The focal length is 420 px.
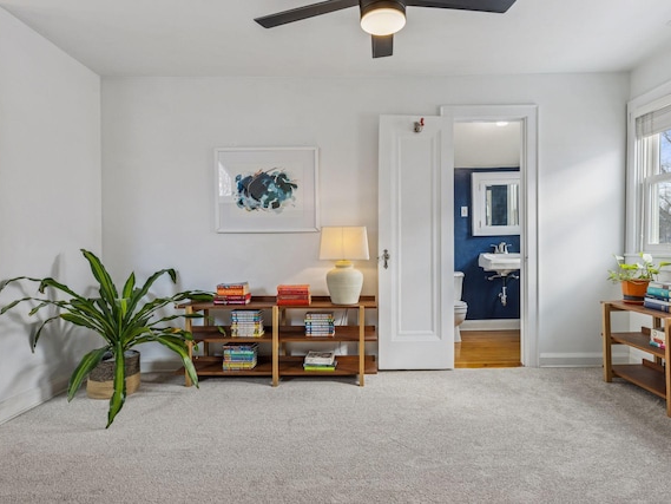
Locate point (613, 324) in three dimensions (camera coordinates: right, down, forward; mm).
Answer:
(2385, 616, 3481)

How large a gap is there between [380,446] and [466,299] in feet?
10.7

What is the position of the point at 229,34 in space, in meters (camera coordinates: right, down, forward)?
(-0.71, -1.47, 2.84)

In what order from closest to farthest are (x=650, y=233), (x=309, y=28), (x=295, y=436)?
(x=295, y=436) → (x=309, y=28) → (x=650, y=233)

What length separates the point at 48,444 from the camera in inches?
88.2

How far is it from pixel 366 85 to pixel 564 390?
2817 millimetres

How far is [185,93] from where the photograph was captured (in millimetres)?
3571

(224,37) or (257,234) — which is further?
(257,234)

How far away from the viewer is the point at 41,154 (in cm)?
290

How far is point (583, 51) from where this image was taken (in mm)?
3033

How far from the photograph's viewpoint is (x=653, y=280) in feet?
10.0

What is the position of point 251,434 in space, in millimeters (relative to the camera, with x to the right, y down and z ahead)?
(-454, 996, 2286)

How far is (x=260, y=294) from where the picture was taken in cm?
357

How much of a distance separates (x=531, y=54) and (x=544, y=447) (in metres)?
2.71

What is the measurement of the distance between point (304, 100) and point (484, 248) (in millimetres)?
2828

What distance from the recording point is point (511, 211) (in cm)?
501

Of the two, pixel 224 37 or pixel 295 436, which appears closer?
pixel 295 436

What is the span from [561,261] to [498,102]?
1454 mm

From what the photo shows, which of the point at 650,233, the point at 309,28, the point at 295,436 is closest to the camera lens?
the point at 295,436

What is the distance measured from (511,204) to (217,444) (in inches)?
167

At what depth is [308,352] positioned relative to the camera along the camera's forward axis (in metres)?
3.51

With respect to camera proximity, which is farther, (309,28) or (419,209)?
(419,209)

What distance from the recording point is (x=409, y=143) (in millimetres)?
3400
